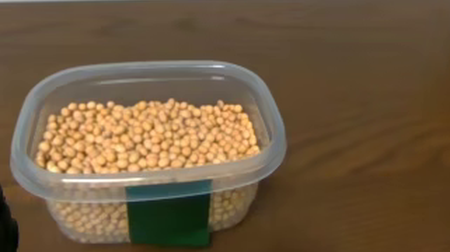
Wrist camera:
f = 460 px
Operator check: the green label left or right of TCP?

left

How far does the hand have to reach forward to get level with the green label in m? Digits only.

0.126

